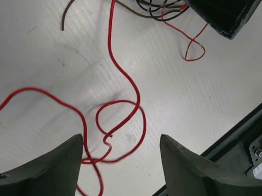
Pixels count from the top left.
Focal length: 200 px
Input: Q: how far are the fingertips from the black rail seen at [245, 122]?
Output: Roughly 0.266 metres
